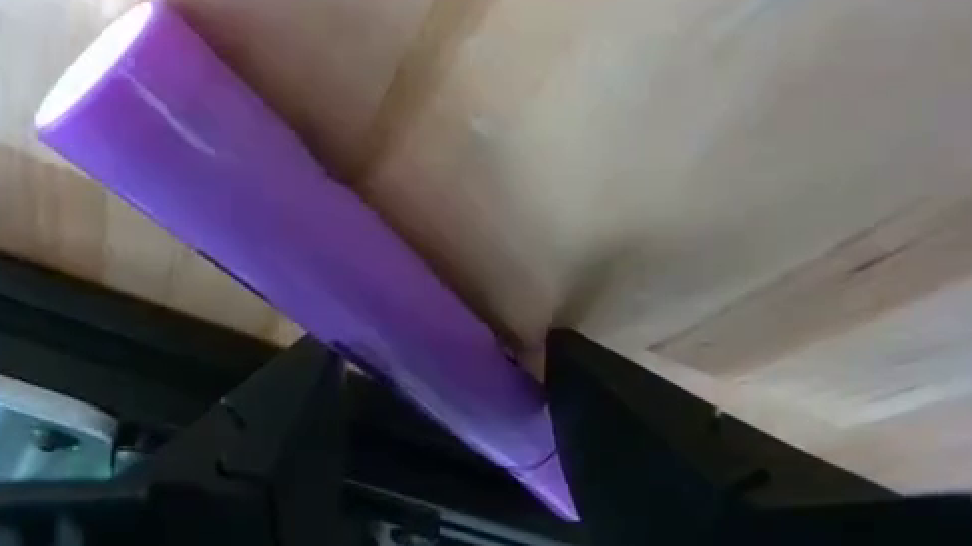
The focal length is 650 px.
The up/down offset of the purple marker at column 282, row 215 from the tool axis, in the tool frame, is 3.2 centimeters up.
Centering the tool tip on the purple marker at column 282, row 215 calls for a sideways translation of 2.3 centimeters to the left.
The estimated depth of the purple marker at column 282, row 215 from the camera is 7.5 centimeters.
